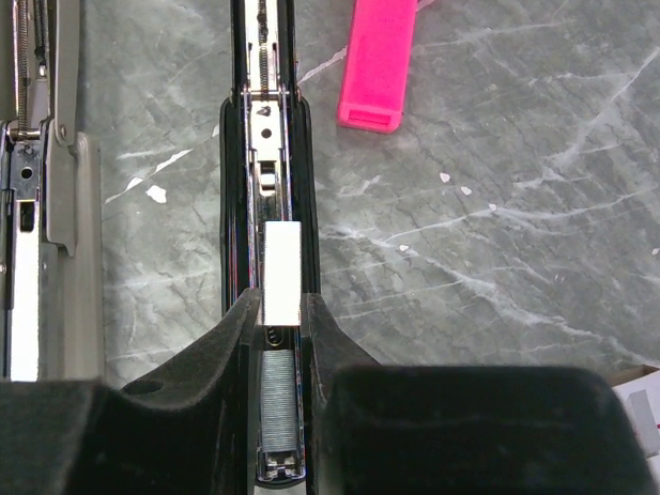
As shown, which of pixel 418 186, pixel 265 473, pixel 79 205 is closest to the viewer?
pixel 265 473

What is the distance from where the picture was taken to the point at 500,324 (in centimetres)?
19.9

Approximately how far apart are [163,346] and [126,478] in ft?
0.51

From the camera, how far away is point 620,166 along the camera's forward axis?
20.9 centimetres

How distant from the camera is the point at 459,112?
0.20 metres

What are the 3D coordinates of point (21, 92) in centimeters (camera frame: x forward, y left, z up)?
(16.5, 11.5, 5.8)

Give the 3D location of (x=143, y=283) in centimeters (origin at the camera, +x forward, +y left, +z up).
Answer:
(18.6, 7.6, -1.5)

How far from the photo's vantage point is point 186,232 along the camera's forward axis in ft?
0.62

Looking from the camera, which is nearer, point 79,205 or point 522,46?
point 79,205

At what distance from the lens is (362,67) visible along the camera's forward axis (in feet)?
0.61

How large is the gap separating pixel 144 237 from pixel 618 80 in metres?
0.22

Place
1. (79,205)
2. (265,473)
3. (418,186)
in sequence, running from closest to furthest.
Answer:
1. (265,473)
2. (79,205)
3. (418,186)

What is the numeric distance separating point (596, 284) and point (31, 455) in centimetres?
22.0

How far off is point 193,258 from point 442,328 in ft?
0.35

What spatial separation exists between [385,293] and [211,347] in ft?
0.36

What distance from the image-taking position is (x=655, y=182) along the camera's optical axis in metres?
0.21

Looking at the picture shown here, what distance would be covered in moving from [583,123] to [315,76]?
0.394ft

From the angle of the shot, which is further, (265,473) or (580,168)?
(580,168)

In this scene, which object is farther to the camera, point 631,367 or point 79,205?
point 631,367

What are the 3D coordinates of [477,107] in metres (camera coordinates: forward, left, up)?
(0.205, -0.064, 0.061)

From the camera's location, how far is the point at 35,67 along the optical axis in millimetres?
169

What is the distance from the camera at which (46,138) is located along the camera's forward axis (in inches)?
6.33

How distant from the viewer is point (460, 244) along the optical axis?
0.20 m
